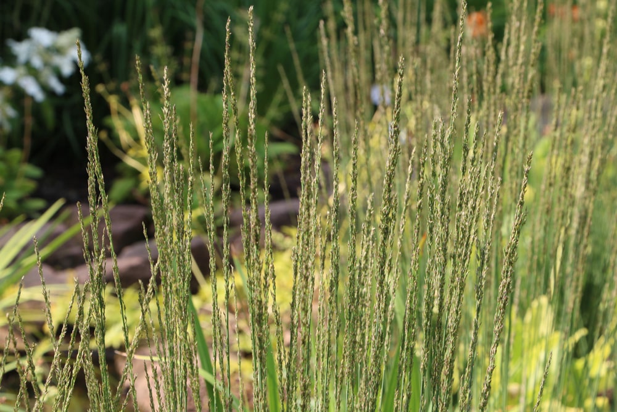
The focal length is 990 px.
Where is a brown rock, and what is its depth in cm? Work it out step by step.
Location: (120, 224)
Endpoints: (69, 223), (148, 225)
Size in the image = sqrt((148 - 69)^2 + (225 - 223)^2) = 79 px
Actual size: about 18.0 cm
Depth = focal length * actual size / size in the image = 990 * 18.0 / 79 = 225.6 cm
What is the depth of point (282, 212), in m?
2.282
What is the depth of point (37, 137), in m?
2.622
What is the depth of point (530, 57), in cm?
136.8
